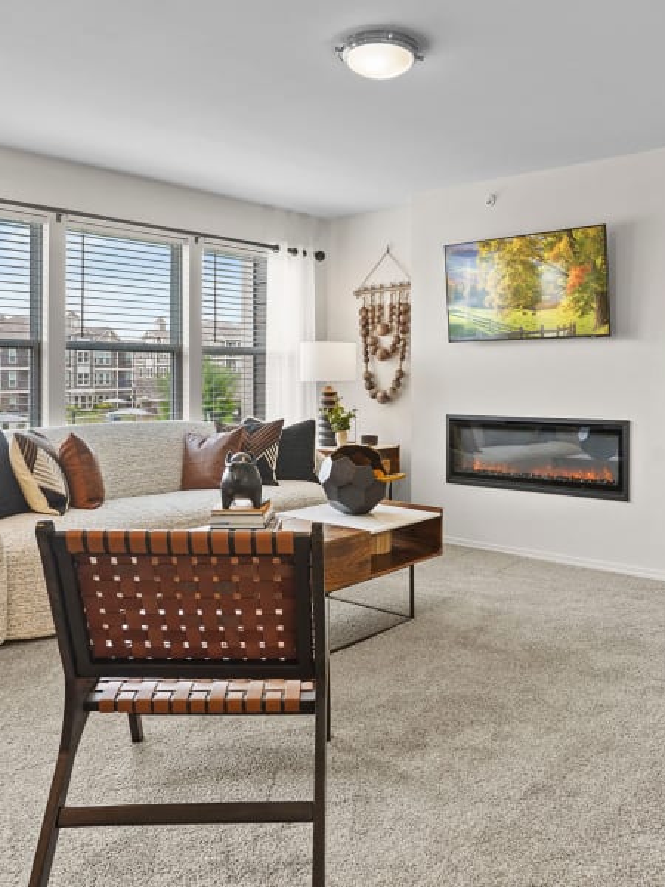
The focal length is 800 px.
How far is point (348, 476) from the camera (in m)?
3.408
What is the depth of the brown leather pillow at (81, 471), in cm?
403.1
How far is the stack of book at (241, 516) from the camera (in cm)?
293.0
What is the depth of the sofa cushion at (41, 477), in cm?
377.6
